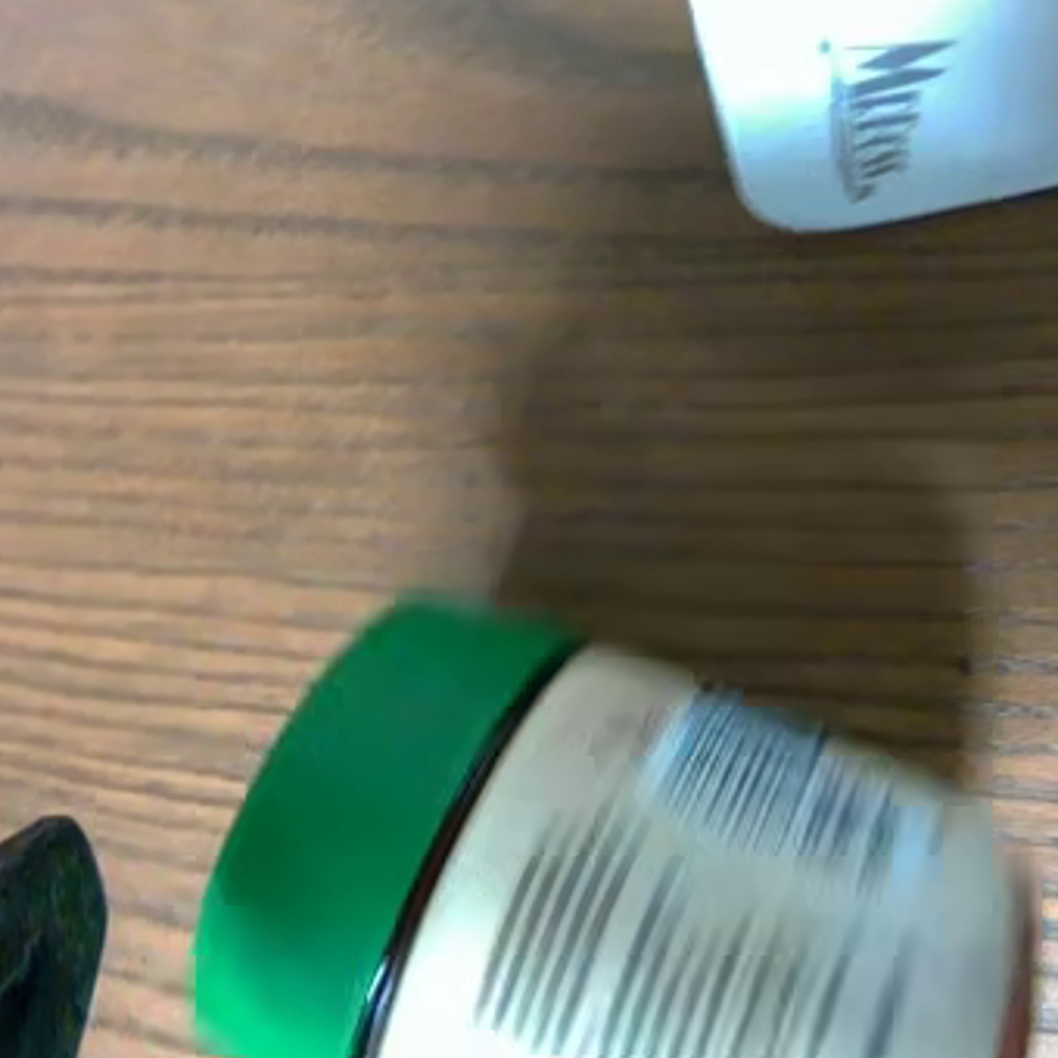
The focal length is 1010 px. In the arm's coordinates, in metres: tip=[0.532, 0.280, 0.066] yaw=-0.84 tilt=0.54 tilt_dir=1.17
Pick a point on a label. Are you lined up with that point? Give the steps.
Label: pixel (723, 910)
Where the gripper would land: (583, 886)
Error right in the image ≈ 0.013 m
Error up in the image ≈ -0.001 m
Image right, in the arm's axes = (cos(yaw), sin(yaw)) = (cos(-0.84), sin(-0.84)) = (0.667, -0.745)
Image up, in the arm's axes = (-sin(yaw), cos(yaw)) = (0.745, 0.667)
Move = error right · image right + error up · image up = 0.013 · (0.667, -0.745) + (-0.001) · (0.745, 0.667) = (0.008, -0.010) m
Target = tip + move = (0.532, 0.280) + (0.008, -0.010) = (0.540, 0.270) m
Distance to move = √(0.008² + (-0.010)²) = 0.013 m
Lined up (within 0.02 m)? 0.013 < 0.02, so yes
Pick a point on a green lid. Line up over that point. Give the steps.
Green lid: pixel (384, 739)
Where the gripper would land: (583, 886)
Error right in the image ≈ -0.022 m
Error up in the image ≈ 0.013 m
Image right, in the arm's axes = (cos(yaw), sin(yaw)) = (cos(-0.84), sin(-0.84)) = (0.667, -0.745)
Image up, in the arm's axes = (-sin(yaw), cos(yaw)) = (0.745, 0.667)
Move = error right · image right + error up · image up = -0.022 · (0.667, -0.745) + 0.013 · (0.745, 0.667) = (-0.005, 0.025) m
Target = tip + move = (0.532, 0.280) + (-0.005, 0.025) = (0.527, 0.305) m
Distance to move = √((-0.005)² + 0.025²) = 0.025 m
Lined up already (within 0.02 m)? 0.025 ≥ 0.02, so no
